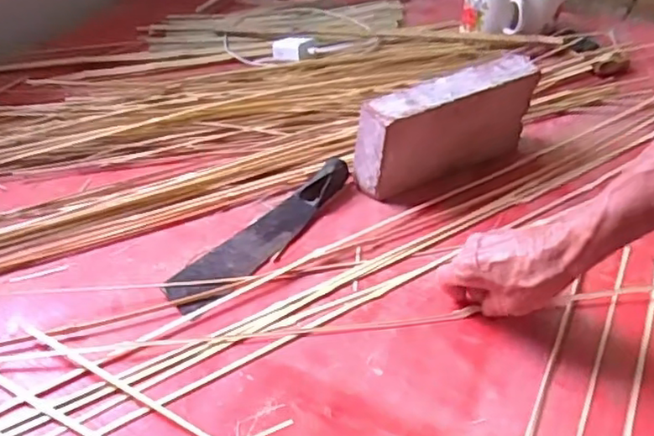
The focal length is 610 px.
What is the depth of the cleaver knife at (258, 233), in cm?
66.6
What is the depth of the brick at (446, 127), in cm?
72.1
